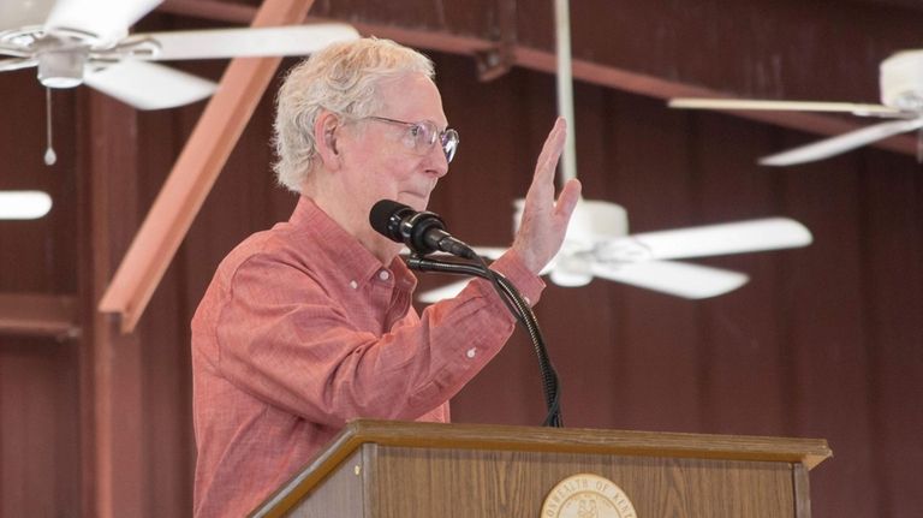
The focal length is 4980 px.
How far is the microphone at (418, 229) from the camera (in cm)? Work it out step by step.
Edges: (369, 222), (480, 256)
Actual size across the line of sight ≈ 13.0 cm
Size in the image = √((480 - 369)² + (256 - 222)²) = 116 px
Distance = focal length × actual size / size in the image = 4980 × 13.0 / 116 = 558.1 cm
